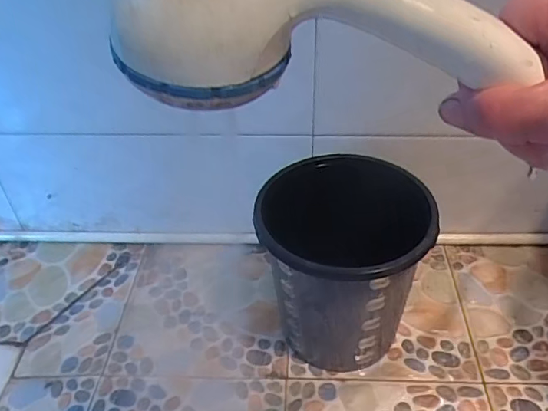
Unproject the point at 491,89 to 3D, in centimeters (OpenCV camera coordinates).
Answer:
(8.8, -4.7, 19.9)

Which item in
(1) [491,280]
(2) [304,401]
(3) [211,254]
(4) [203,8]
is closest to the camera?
(4) [203,8]

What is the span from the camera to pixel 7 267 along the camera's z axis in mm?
993

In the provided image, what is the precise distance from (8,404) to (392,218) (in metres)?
0.68

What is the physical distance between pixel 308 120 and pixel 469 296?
1.401 feet

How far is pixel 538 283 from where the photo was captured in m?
0.89

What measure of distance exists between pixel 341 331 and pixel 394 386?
5.87 inches

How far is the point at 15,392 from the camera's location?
797mm

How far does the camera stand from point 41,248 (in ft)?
3.38

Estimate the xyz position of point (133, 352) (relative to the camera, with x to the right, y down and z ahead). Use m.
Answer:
(-0.237, 0.249, 0.828)

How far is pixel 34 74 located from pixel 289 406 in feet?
2.20

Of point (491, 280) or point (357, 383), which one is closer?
point (357, 383)

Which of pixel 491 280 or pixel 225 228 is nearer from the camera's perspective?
pixel 491 280

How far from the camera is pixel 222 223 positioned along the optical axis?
100.9cm

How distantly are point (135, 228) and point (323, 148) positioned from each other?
0.43 metres

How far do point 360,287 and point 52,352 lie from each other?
568 mm

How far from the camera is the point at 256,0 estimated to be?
18.3cm

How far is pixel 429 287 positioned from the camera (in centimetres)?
89.6

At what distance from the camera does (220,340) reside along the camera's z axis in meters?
0.83

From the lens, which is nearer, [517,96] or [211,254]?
[517,96]

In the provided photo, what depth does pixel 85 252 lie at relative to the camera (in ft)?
3.35

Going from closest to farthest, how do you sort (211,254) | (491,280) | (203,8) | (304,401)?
(203,8) → (304,401) → (491,280) → (211,254)

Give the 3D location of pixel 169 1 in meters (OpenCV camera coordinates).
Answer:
(-0.039, -0.077, 0.184)
